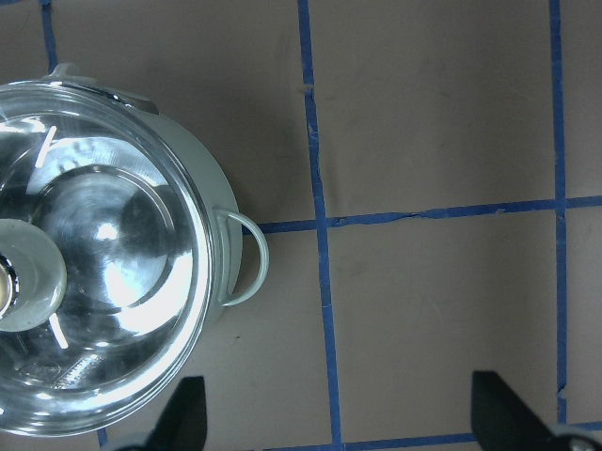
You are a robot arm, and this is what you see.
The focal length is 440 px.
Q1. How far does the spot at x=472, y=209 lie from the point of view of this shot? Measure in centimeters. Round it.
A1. I'd say 43 centimeters.

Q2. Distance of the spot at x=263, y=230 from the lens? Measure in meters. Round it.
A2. 0.43 meters.

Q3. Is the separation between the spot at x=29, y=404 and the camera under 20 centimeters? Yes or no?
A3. No.

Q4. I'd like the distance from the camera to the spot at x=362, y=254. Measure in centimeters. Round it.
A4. 43 centimeters or so.

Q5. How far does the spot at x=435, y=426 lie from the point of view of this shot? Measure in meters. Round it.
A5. Somewhere near 0.45 meters.

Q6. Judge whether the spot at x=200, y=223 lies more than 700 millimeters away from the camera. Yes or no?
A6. No.

